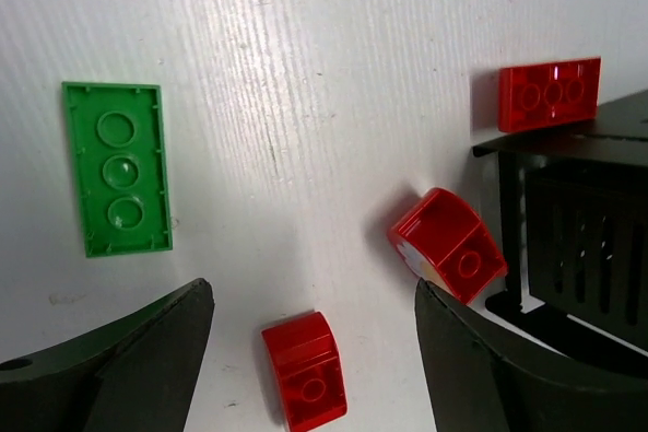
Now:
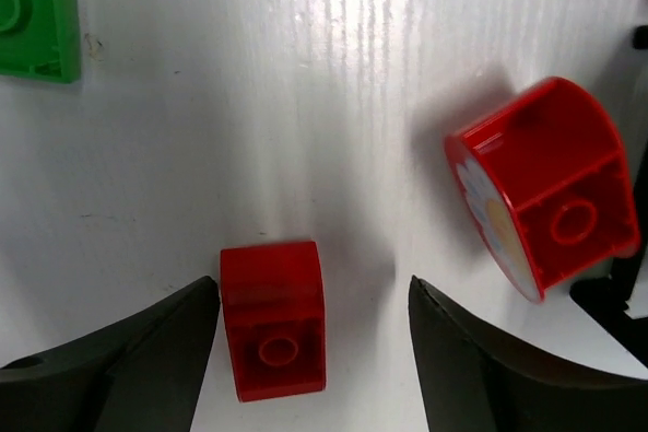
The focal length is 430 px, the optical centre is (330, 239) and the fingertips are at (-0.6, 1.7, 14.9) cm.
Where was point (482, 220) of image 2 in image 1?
[419, 273]
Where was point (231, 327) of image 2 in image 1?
[281, 381]
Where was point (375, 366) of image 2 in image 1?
[372, 392]
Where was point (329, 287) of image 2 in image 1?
[337, 337]
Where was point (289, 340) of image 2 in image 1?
[318, 380]
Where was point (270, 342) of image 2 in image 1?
[307, 385]
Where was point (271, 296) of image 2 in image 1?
[304, 352]
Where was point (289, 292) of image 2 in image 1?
[313, 346]
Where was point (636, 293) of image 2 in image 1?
[523, 297]
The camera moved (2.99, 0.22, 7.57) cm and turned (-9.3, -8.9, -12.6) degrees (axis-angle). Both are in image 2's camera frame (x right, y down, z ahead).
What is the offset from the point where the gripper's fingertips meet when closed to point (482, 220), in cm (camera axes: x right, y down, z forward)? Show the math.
Same point in image 1: (419, 273)
Lens distortion: small, but there's too little parallax to triangulate reliably
Depth by eye ≈ 13.8 cm
Right of the camera = (x - centre x) × depth / focal length = (482 - 330) × 13.8 / 430 = 4.9 cm
Down from the camera = (y - centre y) × depth / focal length = (220 - 239) × 13.8 / 430 = -0.6 cm
Offset = (right, down, depth) - fingertips = (4.9, -0.6, 13.8) - (-0.6, 1.7, 14.9) = (5.5, -2.3, -1.1) cm
Between the fingers? no
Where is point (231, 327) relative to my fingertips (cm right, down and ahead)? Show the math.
Same point in image 1: (281, 381)
Lens distortion: small
Without the rotation = (281, 381) rotated by (9.3, 8.9, 12.6) degrees = (327, 300)
Disparity in x = 327 - 231 = 96 px
Pixels from centre = 327 - 330 = -3 px
Depth = (focal length × move right - pixels from centre × move ahead) / disparity = (430 × 2.99 - (-3) × 7.57) / 96 = (1285.7 - (-22.71)) / 96 = 1308.41 / 96 = 13.6 cm
Right of the camera = (x - centre x) × depth / focal length = (231 - 330) × 13.6 / 430 = -3.1 cm
Down from the camera = (y - centre y) × depth / focal length = (327 - 239) × 13.6 / 430 = 2.8 cm
Offset = (right, down, depth) - fingertips = (-3.1, 2.8, 13.6) - (-0.6, 1.7, 14.9) = (-2.5, 1.1, -1.3) cm
Between the fingers? maybe
